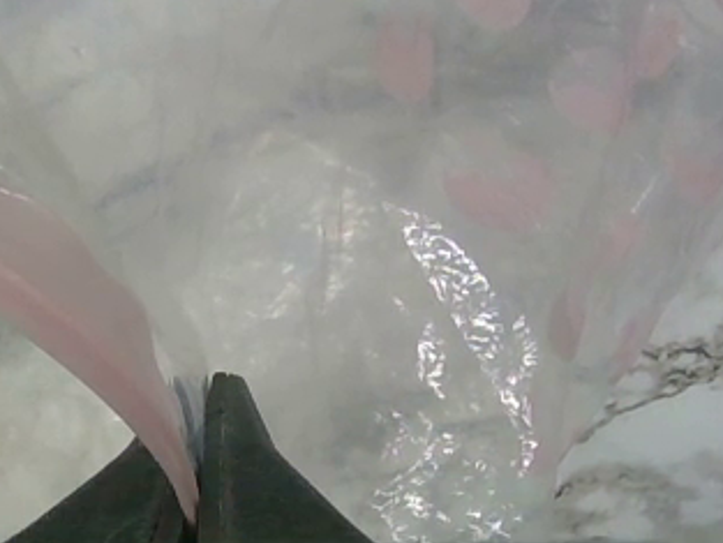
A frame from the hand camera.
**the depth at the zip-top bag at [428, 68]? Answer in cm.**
35.1 cm from the camera.

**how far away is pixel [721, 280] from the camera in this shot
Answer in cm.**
Estimated at 34.2 cm.

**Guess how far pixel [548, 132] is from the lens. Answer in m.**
It's roughly 0.349 m from the lens.

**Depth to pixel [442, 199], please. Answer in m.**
Estimated at 0.342 m.

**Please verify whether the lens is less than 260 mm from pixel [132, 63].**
no

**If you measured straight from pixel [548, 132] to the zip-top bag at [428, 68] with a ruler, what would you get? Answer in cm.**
Just about 5.1 cm.

